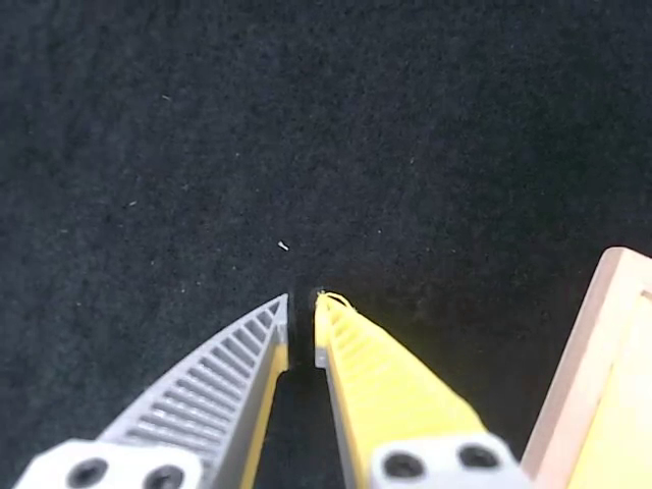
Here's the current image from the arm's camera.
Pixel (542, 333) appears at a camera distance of 14.0 centimetres.
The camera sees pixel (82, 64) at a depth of 13.5 centimetres.
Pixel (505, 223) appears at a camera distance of 14.1 centimetres.
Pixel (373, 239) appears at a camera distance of 13.8 centimetres.
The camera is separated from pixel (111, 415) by 13.2 centimetres.
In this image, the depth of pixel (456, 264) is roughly 13.9 centimetres.
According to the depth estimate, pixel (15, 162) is 13.3 centimetres from the camera.
